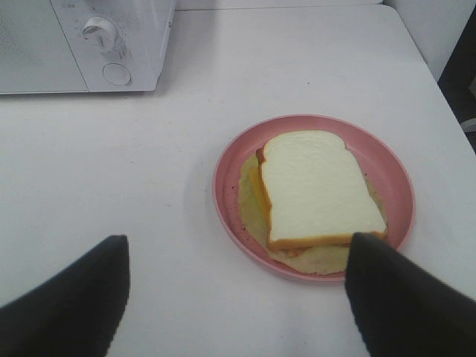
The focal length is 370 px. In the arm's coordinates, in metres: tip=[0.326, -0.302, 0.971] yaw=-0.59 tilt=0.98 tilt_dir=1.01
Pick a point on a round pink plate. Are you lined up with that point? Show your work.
Round pink plate: pixel (224, 178)
Going straight down, the gripper lands: below the image
Error right in the image: about -0.017 m
Error up in the image: about 0.186 m
Image right, in the arm's axes = (cos(yaw), sin(yaw)) = (cos(-0.59), sin(-0.59)) = (0.831, -0.556)
Image up, in the arm's axes = (-sin(yaw), cos(yaw)) = (0.556, 0.831)
Move = error right * image right + error up * image up = -0.017 * (0.831, -0.556) + 0.186 * (0.556, 0.831) = (0.089, 0.164) m
New position = tip + move = (0.326, -0.302) + (0.089, 0.164) = (0.415, -0.138) m
Length of the move = sqrt(0.089^2 + 0.164^2) = 0.187 m
Lined up (within 0.02 m)? 0.187 >= 0.02, so no
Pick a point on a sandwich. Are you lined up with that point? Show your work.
Sandwich: pixel (315, 186)
Going straight down, the gripper lands: below the image
Error right in the image: about 0.075 m
Error up in the image: about 0.147 m
Image right, in the arm's axes = (cos(yaw), sin(yaw)) = (cos(-0.59), sin(-0.59)) = (0.831, -0.556)
Image up, in the arm's axes = (-sin(yaw), cos(yaw)) = (0.556, 0.831)
Move = error right * image right + error up * image up = 0.075 * (0.831, -0.556) + 0.147 * (0.556, 0.831) = (0.144, 0.080) m
New position = tip + move = (0.326, -0.302) + (0.144, 0.080) = (0.470, -0.222) m
Length of the move = sqrt(0.144^2 + 0.080^2) = 0.165 m
Lined up (within 0.02 m)? 0.165 >= 0.02, so no
